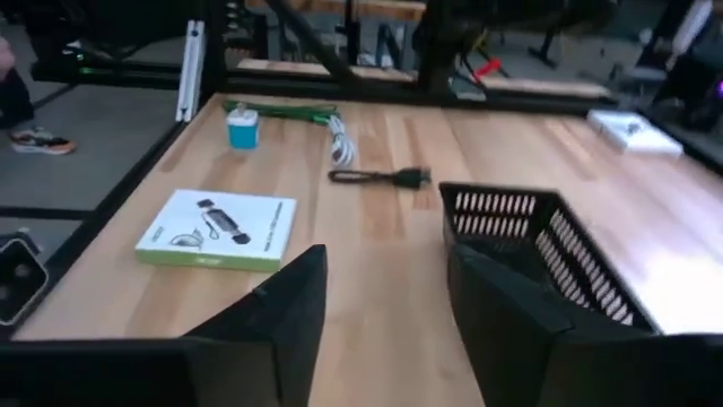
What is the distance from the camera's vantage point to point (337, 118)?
20.29 inches

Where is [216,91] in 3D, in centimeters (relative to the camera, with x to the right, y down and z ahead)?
(-22.9, -17.4, 58.4)

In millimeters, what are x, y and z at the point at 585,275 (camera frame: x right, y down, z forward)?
(172, 57, 279)

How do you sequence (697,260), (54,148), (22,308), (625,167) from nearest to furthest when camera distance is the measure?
1. (22,308)
2. (697,260)
3. (625,167)
4. (54,148)

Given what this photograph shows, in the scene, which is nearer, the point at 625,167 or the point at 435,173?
the point at 435,173

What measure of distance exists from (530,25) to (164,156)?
415 mm

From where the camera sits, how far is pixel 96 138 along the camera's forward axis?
201.1cm

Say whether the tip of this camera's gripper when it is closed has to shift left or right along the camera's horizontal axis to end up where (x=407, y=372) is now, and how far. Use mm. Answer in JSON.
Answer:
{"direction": "right", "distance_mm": 20}

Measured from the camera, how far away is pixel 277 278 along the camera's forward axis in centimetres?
8.1

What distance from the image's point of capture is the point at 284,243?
310 millimetres

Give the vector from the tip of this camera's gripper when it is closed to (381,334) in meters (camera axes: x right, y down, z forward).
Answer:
(0.004, 0.077, 0.154)

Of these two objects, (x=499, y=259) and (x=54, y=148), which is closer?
(x=499, y=259)

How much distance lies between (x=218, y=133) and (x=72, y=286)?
258 millimetres

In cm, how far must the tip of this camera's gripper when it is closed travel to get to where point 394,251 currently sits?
22.5

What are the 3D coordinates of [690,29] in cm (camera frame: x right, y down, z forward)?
(275.7, -142.0, 304.6)

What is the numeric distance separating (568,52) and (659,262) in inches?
190.10

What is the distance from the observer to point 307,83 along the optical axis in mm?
604

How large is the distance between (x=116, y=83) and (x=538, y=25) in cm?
60.7

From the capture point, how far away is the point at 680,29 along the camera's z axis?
3.23 m

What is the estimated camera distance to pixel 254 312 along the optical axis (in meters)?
0.07

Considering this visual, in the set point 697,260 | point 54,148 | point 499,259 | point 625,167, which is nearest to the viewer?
point 499,259

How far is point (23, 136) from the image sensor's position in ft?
6.23

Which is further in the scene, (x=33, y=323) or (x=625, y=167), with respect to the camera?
(x=625, y=167)

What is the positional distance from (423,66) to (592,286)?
437 millimetres

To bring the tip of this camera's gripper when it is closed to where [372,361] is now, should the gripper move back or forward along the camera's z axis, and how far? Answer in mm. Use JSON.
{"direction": "forward", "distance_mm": 136}

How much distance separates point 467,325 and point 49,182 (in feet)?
7.05

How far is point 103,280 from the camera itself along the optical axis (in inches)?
10.97
